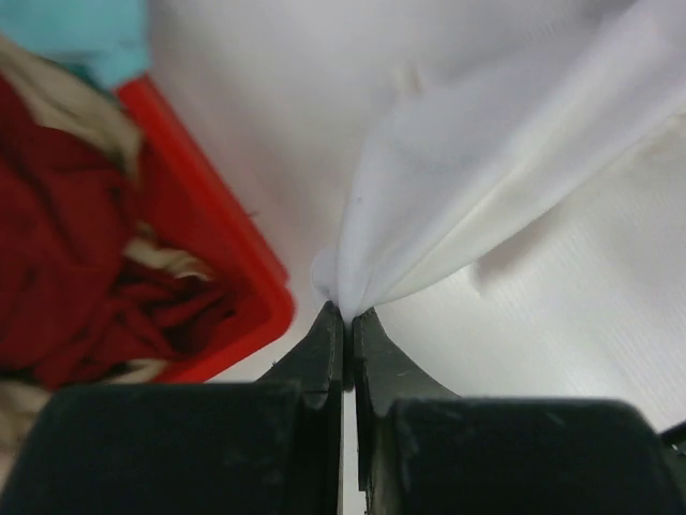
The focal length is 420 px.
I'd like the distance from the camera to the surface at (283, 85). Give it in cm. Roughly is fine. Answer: 30
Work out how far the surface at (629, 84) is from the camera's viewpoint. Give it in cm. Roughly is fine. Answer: 28
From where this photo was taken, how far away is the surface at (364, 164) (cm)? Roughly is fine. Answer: 30
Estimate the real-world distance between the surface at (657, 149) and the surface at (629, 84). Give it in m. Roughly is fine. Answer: 0.05
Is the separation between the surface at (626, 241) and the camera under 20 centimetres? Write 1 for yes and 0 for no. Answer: 0
